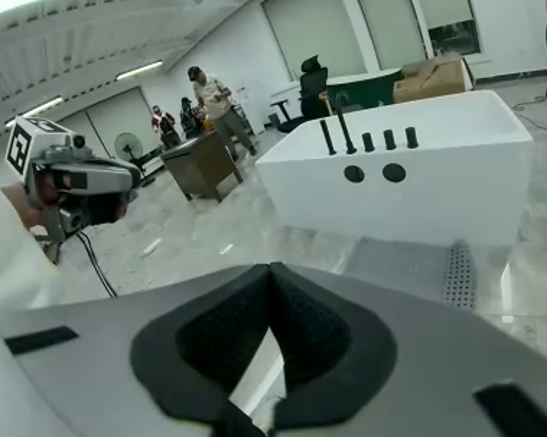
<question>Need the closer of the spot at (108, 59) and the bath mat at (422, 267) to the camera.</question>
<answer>bath mat at (422, 267)</answer>
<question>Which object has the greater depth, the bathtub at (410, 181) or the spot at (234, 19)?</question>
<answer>spot at (234, 19)</answer>
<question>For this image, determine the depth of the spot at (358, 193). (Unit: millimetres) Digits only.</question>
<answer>1112</answer>
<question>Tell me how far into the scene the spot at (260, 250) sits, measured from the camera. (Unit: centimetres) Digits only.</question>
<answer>161.6</answer>
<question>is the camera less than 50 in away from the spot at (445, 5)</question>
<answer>no</answer>
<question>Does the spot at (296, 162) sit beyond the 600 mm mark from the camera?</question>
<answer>yes</answer>
